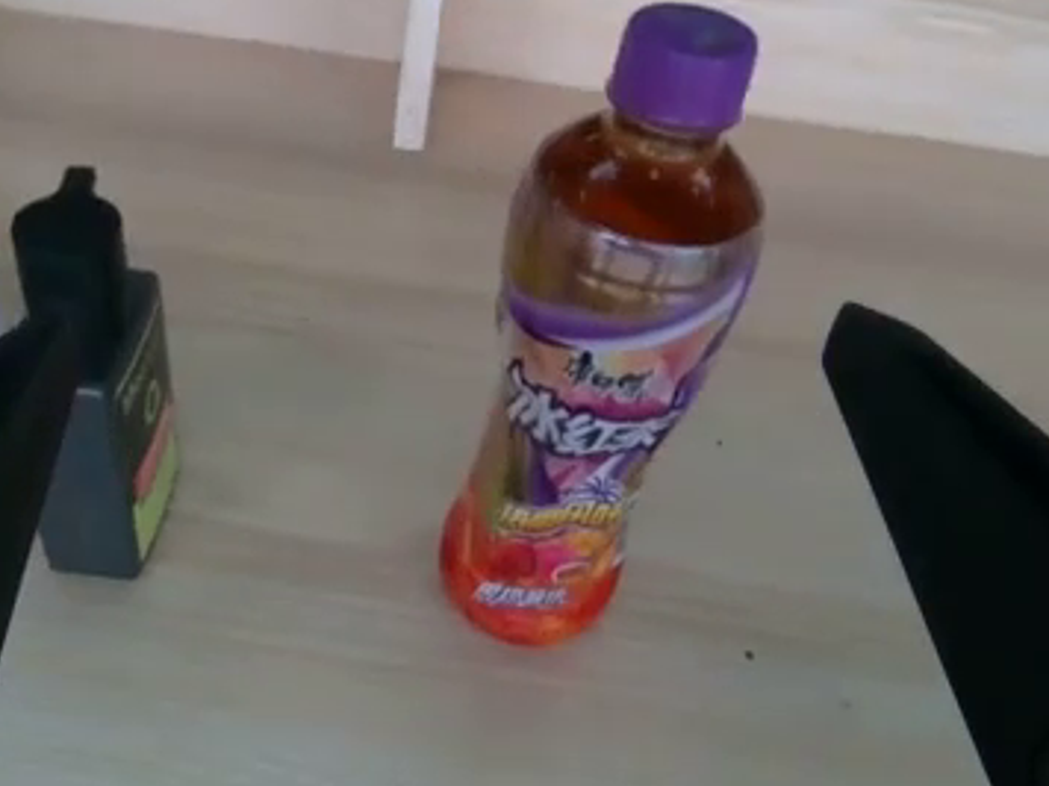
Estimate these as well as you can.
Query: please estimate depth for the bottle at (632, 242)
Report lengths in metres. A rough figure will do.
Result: 0.22 m.
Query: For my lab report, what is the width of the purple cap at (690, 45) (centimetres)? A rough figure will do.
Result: 3 cm.
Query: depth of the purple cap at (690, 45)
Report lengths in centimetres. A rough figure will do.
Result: 20 cm.
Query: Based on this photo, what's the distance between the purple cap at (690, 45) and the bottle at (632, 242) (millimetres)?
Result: 43 mm.
